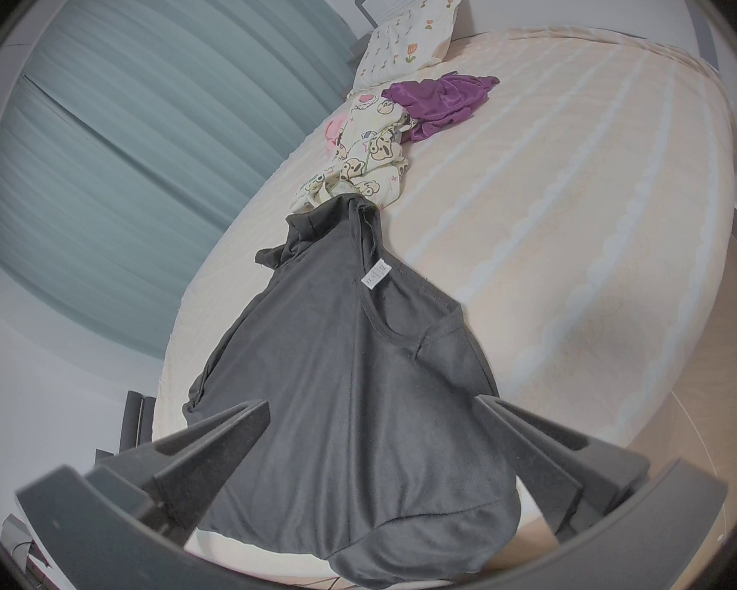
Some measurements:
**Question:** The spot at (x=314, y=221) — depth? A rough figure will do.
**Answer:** 32 cm

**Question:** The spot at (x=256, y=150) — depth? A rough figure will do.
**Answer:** 119 cm

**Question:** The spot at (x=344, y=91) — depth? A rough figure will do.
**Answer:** 115 cm

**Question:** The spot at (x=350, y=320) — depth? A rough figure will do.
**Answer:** 24 cm

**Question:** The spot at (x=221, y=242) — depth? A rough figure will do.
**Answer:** 107 cm

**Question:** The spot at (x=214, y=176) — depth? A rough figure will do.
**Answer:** 117 cm

